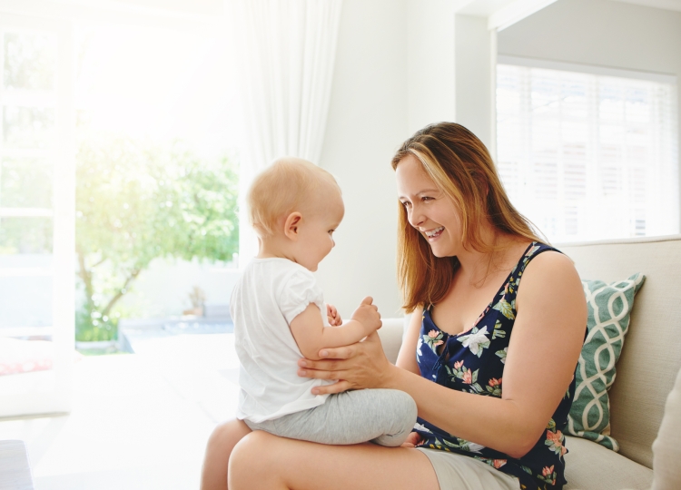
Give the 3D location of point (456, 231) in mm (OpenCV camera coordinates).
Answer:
(283, -32, 1430)

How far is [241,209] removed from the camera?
9.23ft

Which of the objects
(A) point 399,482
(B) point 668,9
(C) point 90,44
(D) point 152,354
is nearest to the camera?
(A) point 399,482

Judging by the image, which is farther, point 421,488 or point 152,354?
point 152,354

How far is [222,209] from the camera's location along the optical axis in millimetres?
9328

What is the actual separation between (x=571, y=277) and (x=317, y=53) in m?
2.82

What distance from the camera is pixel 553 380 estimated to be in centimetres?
119

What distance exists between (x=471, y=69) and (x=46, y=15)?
2484 millimetres

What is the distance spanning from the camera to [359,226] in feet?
12.7

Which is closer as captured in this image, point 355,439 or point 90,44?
point 355,439

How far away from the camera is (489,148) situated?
3465mm

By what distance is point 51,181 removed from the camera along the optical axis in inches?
137

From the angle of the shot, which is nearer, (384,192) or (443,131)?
(443,131)

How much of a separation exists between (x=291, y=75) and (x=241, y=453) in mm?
2902

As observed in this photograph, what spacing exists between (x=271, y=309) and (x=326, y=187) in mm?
309

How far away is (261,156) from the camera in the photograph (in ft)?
11.7

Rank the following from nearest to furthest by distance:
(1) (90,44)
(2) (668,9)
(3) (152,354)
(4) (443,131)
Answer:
1. (4) (443,131)
2. (2) (668,9)
3. (3) (152,354)
4. (1) (90,44)

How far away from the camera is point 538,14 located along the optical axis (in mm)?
4344

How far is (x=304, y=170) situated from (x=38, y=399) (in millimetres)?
2900

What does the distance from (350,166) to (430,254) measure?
2312 mm

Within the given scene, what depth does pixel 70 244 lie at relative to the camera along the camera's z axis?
345 cm

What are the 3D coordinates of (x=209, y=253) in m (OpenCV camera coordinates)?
(-2.09, 0.14, 9.35)

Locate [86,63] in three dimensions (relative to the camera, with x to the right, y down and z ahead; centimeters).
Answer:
(-350, -250, 808)
